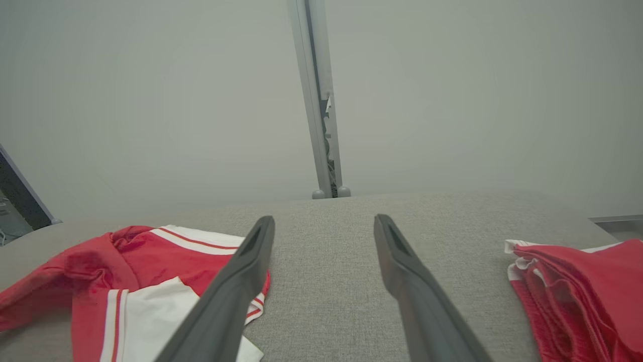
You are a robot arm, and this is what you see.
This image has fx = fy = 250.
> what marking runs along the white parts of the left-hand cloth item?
red stripes
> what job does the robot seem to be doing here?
It looks like it's folding or sorting clothes.
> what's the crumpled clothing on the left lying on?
a grey table-like surface
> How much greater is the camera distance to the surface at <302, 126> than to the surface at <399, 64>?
~3.4 inches
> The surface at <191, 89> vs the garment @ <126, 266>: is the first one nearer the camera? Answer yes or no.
no
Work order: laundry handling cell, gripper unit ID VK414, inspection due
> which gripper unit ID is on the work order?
VK414
